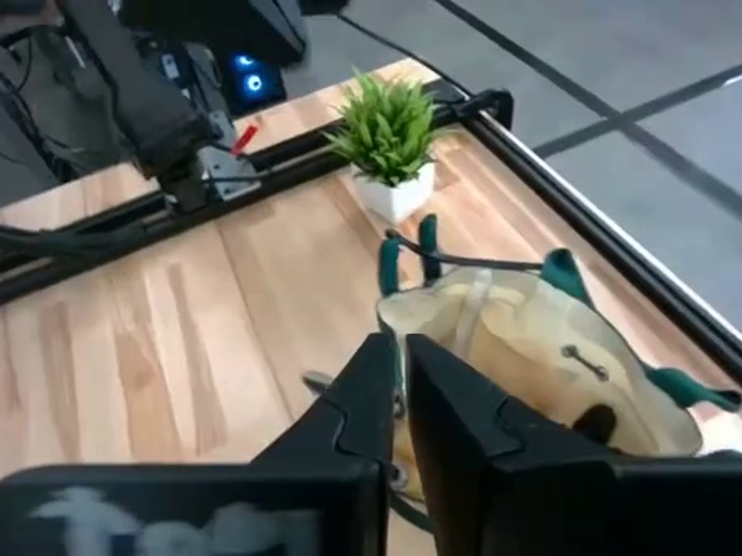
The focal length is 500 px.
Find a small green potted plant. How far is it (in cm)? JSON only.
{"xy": [384, 139], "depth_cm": 48.1}
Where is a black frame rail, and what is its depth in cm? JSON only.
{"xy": [44, 257], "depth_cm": 54.9}
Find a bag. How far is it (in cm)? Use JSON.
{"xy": [507, 311], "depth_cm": 35.9}
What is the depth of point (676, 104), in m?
1.932
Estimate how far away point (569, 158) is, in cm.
182.9
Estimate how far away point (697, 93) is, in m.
1.962
